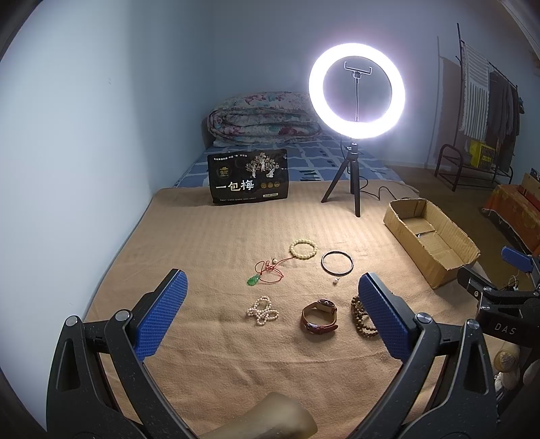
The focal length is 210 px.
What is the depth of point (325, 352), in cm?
25.3
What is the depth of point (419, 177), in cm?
160.1
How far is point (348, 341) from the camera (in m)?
0.264
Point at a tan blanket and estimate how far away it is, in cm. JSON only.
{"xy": [214, 365], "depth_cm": 24.0}
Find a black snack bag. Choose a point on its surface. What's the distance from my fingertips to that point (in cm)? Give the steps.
Where the fingertips would meet: at (270, 267), depth ≈ 13.1 cm
Black snack bag: at (239, 176), depth ≈ 59.1 cm
Ahead = object depth - fingertip depth = 59.1 - 13.1 = 46.0 cm
Right of the fingertips ≈ -9.1 cm
Down from the fingertips ≈ -14.2 cm
Total distance = √(ahead² + right² + down²) = √(46.0² + (-9.1)² + (-14.2)²) = 49.0 cm
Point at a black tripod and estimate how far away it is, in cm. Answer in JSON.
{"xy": [351, 159], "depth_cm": 53.3}
